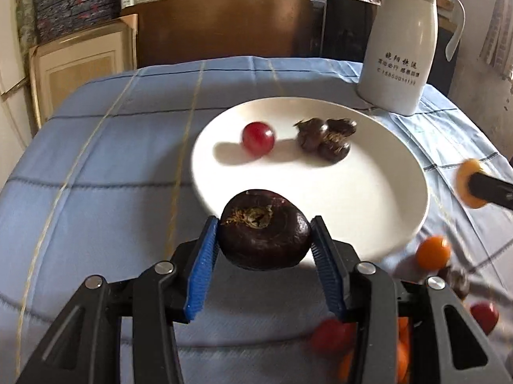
If the robot picked up the dark purple round fruit @ 264,234, would it need to carry it left or right to reach the white plate @ 367,194?
=> Right.
Going from the white plate @ 367,194 to the red fruit @ 257,138, what are the camera-frame left/right, up/down and forward/back distances? Report lengths in cm. Roughly is fine.
=> 12 cm left; 6 cm up; 1 cm forward.
State whether the white thermos jug lies to the right or left of the red fruit @ 257,138 as seen in the image.
=> Right.
Does the red fruit @ 257,138 lie closer to the camera than the dark purple round fruit @ 264,234, or farther from it?
=> Farther.
From this view, does the red fruit @ 257,138 appear narrower than 9 cm?
=> Yep.
